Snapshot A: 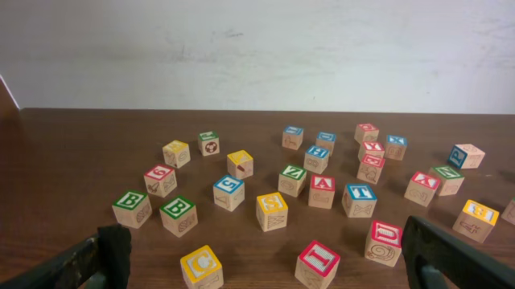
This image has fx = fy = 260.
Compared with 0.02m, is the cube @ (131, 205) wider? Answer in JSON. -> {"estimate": true}
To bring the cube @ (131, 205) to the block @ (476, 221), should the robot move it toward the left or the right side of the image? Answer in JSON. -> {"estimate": "right"}
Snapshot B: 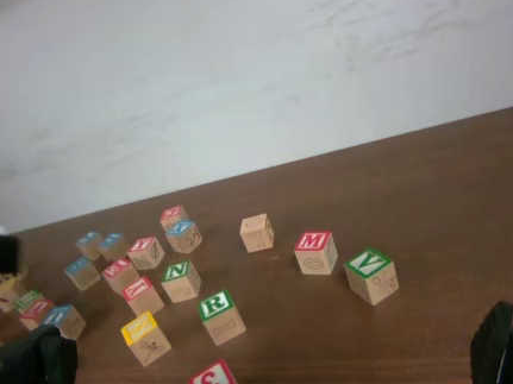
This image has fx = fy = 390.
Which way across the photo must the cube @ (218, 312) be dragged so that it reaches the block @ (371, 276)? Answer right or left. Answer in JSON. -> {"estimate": "right"}
